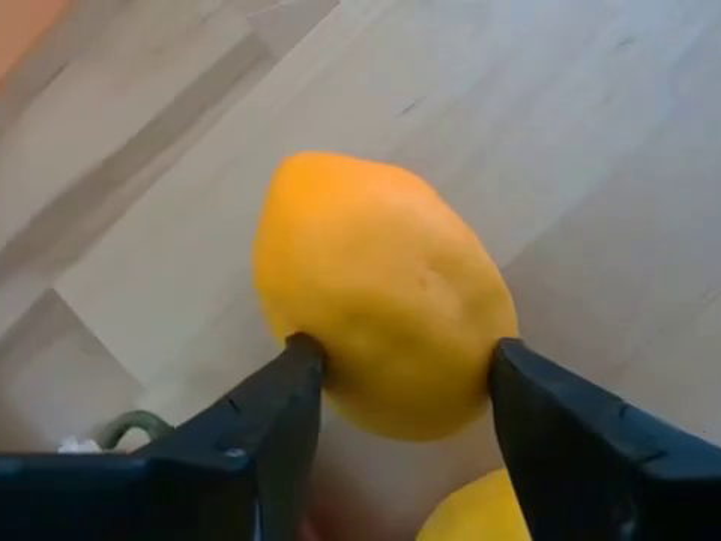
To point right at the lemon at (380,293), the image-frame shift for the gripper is up.
